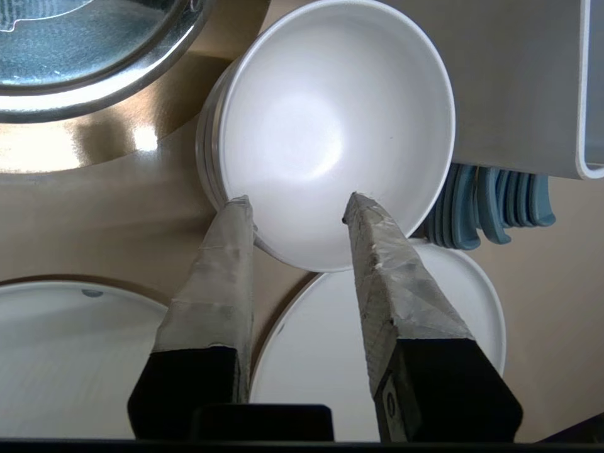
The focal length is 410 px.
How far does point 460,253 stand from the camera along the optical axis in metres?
0.333

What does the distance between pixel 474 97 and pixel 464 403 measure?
18.3 centimetres

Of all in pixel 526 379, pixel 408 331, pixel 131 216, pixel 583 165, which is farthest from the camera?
pixel 526 379

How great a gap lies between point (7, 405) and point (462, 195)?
0.301m

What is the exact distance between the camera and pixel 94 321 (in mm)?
229

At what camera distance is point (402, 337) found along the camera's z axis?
0.090 meters

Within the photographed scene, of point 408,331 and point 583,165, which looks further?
point 583,165

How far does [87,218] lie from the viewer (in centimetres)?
22.6

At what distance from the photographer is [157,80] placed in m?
0.231

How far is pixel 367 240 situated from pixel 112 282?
176 millimetres

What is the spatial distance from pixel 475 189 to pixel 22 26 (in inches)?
10.73

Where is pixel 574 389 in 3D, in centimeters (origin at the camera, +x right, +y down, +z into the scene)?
(29.0, 17.4, 46.0)

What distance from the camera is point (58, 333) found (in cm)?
22.1

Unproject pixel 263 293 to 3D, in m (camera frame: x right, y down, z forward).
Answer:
(-0.027, 0.046, 0.279)

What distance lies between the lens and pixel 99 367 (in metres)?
0.234

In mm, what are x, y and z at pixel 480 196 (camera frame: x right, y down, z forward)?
(108, -18, 261)

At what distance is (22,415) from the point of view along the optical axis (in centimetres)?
21.9

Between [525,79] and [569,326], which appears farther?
[569,326]

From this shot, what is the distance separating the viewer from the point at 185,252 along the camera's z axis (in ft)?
0.830

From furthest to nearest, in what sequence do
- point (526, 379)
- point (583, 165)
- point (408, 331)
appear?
point (526, 379), point (583, 165), point (408, 331)

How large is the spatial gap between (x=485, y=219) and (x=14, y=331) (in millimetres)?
282

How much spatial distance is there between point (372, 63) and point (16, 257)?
21.5 cm
